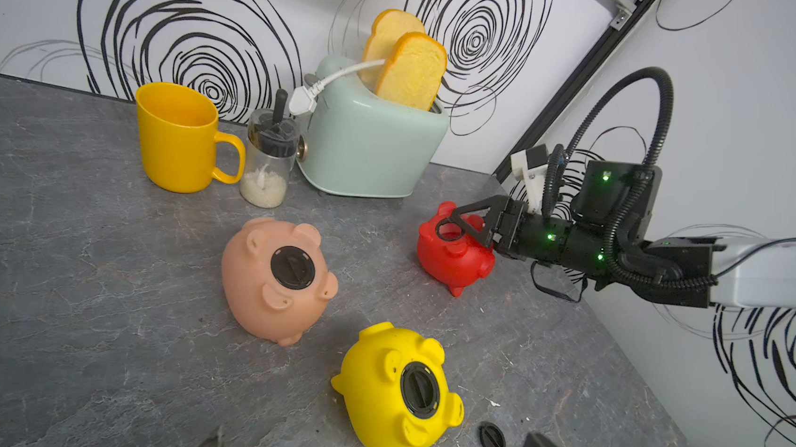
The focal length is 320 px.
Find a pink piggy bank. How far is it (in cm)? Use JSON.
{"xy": [281, 285], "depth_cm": 28.9}
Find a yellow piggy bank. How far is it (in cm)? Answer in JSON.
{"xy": [403, 407], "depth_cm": 26.8}
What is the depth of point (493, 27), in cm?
62.0
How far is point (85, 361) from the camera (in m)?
0.273
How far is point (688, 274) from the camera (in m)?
0.313
